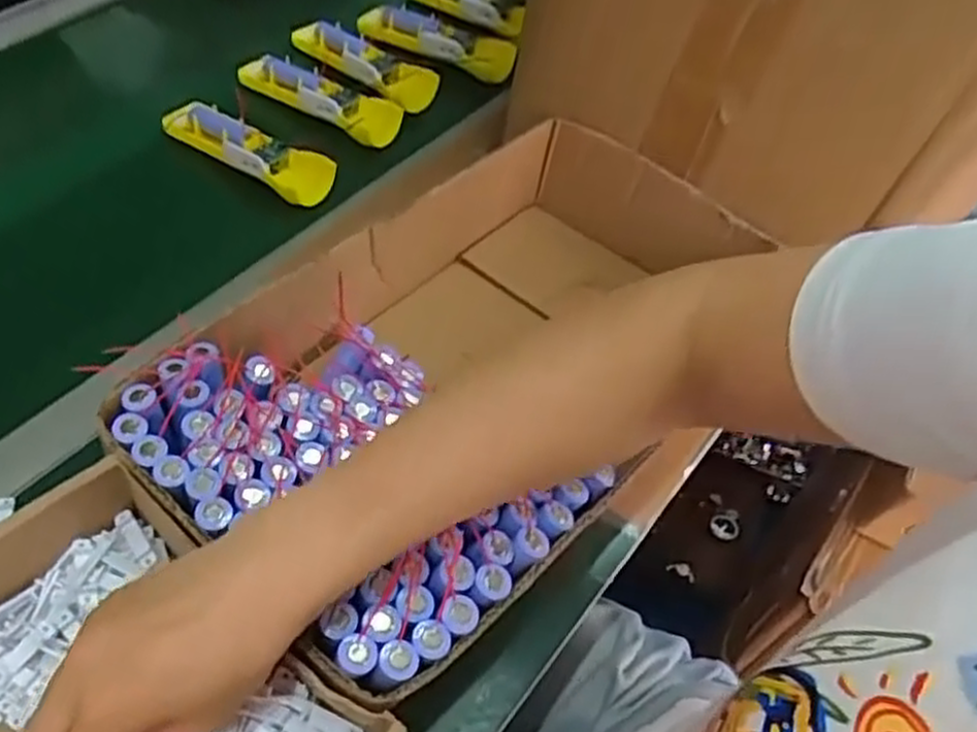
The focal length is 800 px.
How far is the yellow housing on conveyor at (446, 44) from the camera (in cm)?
74.9
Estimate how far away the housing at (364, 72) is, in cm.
72.6
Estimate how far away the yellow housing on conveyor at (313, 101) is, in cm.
69.0
